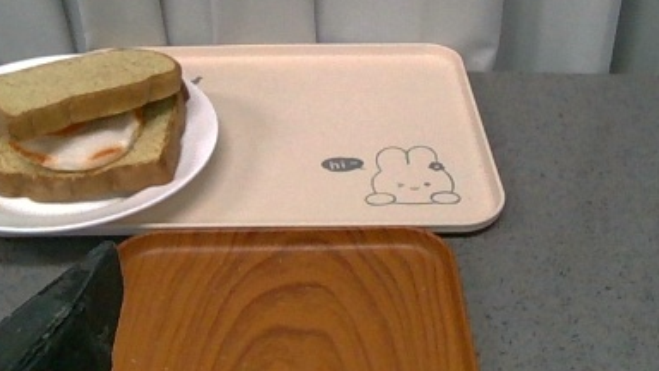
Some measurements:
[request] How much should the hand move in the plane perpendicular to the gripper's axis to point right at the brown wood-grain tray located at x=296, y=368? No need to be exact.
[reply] Left 1 inch / down 9 inches.
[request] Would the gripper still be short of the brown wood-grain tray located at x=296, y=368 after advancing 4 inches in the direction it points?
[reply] Yes.
